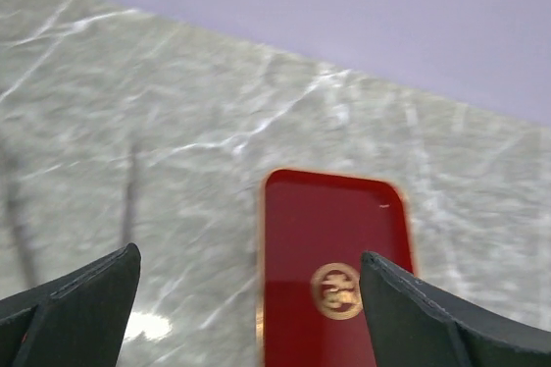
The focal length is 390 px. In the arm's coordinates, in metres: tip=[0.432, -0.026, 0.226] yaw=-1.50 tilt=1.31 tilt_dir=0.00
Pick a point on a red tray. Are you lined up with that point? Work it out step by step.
Red tray: pixel (320, 219)
Going straight down, the gripper lands at: (191, 325)
Error right in the picture ≈ 0.123 m
Error up in the picture ≈ 0.114 m
Picture right, in the arm's axes = (cos(yaw), sin(yaw)) = (cos(-1.50), sin(-1.50)) = (0.071, -0.997)
Picture up, in the arm's axes = (-sin(yaw), cos(yaw)) = (0.997, 0.071)
Move = error right · picture right + error up · picture up = 0.123 · (0.071, -0.997) + 0.114 · (0.997, 0.071) = (0.122, -0.115) m
Goal = tip + move = (0.432, -0.026) + (0.122, -0.115) = (0.554, -0.141) m
Distance to move = √(0.122² + (-0.115)²) = 0.168 m
Lined up (within 0.02 m)? 0.168 ≥ 0.02, so no
